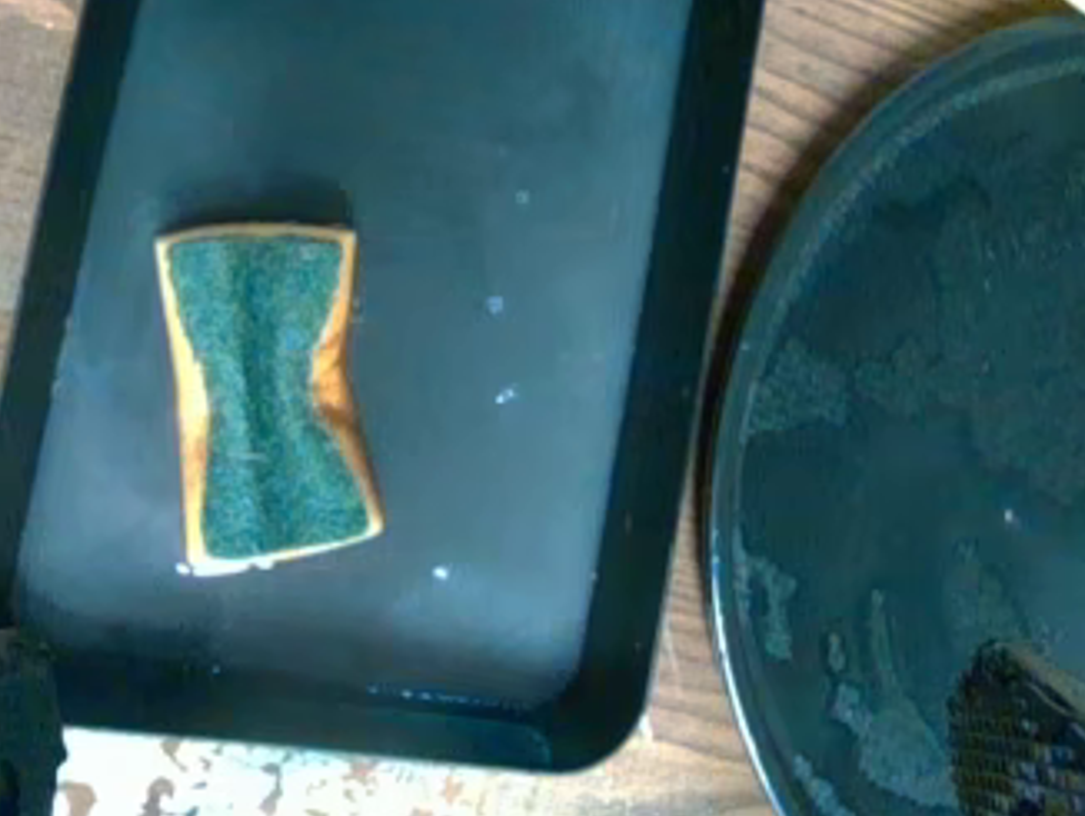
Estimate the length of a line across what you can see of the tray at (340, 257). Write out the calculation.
True size ≈ 19.4 cm
Edges: (45, 195), (703, 335)
Size in pixels = √((703 - 45)² + (335 - 195)²) = 673 px
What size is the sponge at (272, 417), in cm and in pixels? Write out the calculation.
True size ≈ 9.1 cm
Edges: (253, 223), (286, 557)
Size in pixels = √((286 - 253)² + (557 - 223)²) = 336 px
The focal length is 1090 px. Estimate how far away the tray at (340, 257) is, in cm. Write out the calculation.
Distance = focal length × true size / size in pixels = 1090 × 19.4 / 673 = 31.4 cm
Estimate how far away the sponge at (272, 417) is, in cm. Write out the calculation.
Distance = focal length × true size / size in pixels = 1090 × 9.1 / 336 = 29.5 cm
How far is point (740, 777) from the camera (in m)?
0.36
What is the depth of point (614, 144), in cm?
35.3
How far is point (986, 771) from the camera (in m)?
0.09
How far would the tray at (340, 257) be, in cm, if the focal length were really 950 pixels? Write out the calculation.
Distance = focal length × true size / size in pixels = 950 × 19.4 / 673 = 27.4 cm
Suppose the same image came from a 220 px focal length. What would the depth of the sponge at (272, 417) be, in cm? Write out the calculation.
Distance = focal length × true size / size in pixels = 220 × 9.1 / 336 = 6.0 cm
